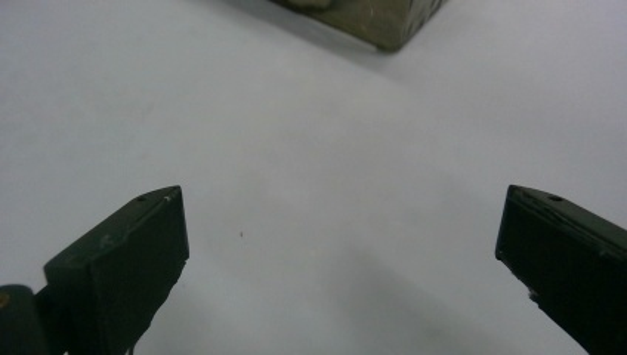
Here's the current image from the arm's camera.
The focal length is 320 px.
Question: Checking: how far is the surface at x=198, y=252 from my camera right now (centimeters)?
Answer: About 15.5 centimeters

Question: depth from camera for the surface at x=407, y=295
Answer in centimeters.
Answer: About 14.0 centimeters

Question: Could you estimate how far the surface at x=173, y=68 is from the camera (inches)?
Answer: About 8.7 inches

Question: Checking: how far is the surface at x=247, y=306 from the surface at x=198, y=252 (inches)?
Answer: About 1.4 inches

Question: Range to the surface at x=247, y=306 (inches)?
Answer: About 5.6 inches

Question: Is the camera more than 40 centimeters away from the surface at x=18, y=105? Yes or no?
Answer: No

